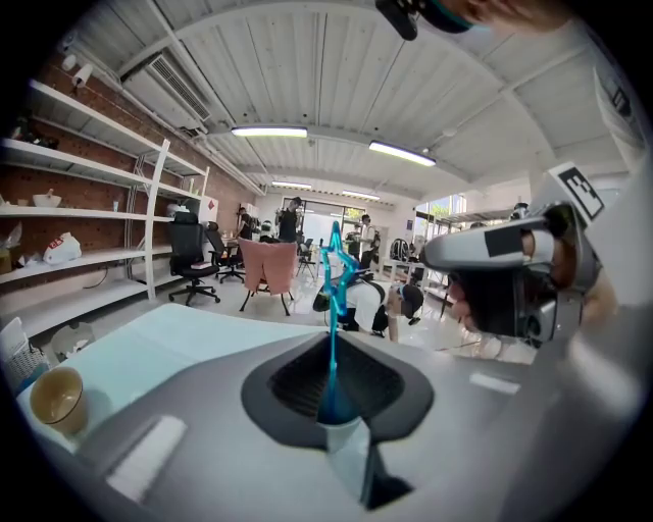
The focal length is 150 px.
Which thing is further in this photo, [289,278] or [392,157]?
[392,157]

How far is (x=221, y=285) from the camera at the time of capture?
7.275ft

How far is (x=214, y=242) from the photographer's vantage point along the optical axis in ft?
7.76

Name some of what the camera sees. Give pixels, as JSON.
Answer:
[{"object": "cup", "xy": [56, 398]}, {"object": "stick", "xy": [333, 306]}]

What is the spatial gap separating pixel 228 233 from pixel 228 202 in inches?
35.69

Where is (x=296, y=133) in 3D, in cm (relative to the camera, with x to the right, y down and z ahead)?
(-46.6, -186.6, 186.0)

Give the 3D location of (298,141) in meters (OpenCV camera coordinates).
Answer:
(-0.592, -2.367, 2.590)

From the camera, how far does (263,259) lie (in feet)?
4.87

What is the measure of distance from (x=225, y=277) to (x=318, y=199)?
330.7 centimetres

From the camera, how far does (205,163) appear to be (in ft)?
8.22

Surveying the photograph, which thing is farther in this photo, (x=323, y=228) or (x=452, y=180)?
(x=323, y=228)

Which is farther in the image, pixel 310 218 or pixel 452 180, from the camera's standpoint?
pixel 310 218

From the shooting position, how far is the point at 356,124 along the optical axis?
195.1 cm

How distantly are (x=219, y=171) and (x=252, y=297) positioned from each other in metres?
3.37

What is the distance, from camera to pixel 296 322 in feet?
5.30

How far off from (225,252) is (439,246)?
3.13 meters

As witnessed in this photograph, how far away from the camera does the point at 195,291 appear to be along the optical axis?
1536 millimetres

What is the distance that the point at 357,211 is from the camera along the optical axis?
4.53 metres
